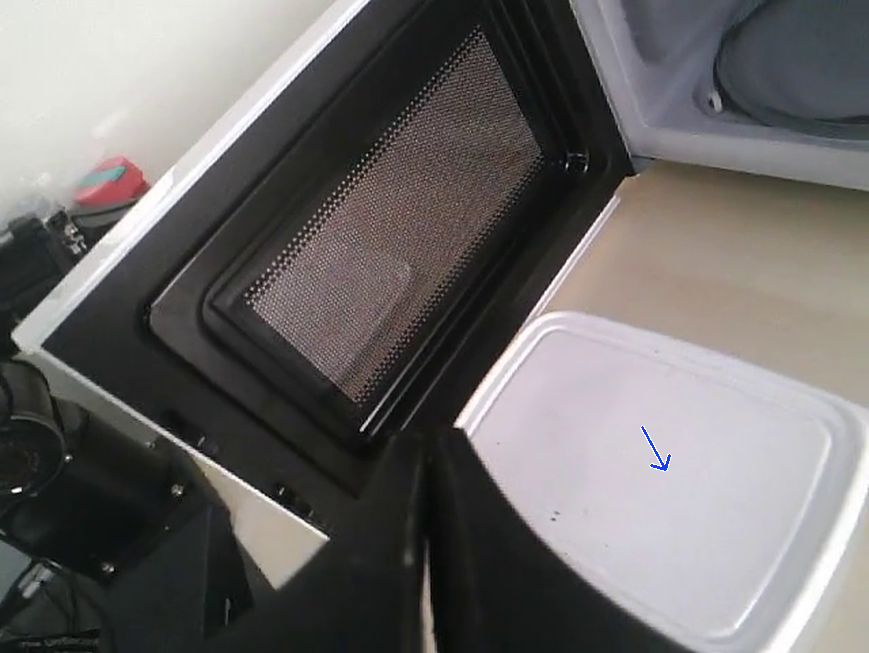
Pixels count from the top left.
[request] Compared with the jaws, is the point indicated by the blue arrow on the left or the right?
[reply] right
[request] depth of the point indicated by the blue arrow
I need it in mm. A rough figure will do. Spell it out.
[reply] three hundred eighty-one millimetres
